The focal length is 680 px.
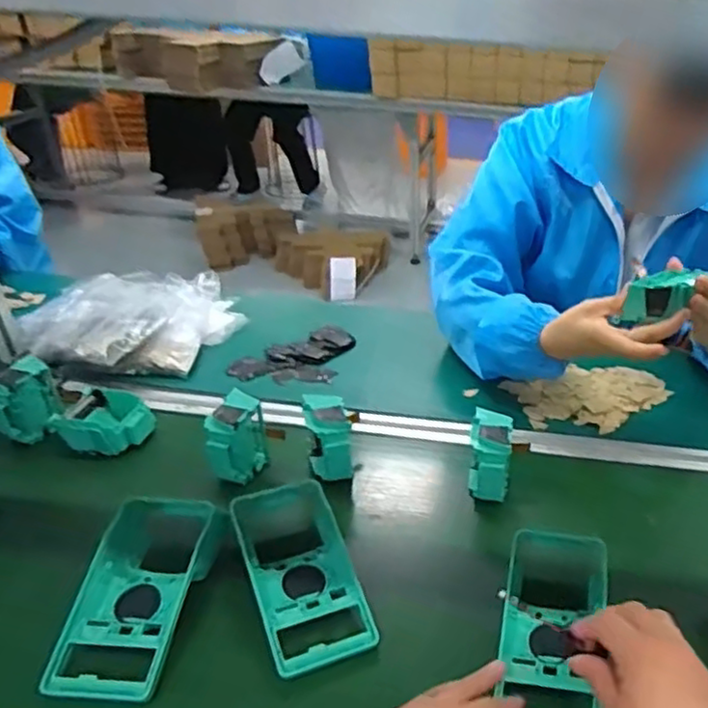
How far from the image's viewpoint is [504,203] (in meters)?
0.910

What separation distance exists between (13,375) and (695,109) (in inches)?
31.85

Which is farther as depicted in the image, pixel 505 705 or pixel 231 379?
pixel 231 379

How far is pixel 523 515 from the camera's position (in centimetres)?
63.1

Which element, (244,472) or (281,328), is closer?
(244,472)

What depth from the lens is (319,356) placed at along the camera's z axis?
0.964 m

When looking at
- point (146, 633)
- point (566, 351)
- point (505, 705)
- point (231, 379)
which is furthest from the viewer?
point (231, 379)

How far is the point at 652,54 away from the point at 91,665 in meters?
0.795

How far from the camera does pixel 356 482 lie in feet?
2.326

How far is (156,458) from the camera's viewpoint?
0.863 m

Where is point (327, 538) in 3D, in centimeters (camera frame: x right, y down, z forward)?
(-2.0, 17.1, 61.6)

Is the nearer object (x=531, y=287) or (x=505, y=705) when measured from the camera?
(x=505, y=705)

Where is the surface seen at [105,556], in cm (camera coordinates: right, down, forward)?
(-20.0, 17.3, 59.7)

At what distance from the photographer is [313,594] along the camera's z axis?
1.834ft

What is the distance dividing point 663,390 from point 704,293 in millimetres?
245

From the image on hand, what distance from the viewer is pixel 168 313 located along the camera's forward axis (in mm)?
991

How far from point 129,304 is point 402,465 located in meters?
0.445

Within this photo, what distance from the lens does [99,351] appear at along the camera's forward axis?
0.906 meters

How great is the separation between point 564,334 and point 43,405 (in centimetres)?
57.9

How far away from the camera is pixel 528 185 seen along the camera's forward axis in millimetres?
910

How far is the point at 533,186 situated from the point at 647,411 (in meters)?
0.335

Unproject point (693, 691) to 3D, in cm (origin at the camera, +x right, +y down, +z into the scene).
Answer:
(19.3, 19.3, 33.5)

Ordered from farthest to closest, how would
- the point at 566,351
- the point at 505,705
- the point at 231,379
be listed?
the point at 231,379, the point at 566,351, the point at 505,705
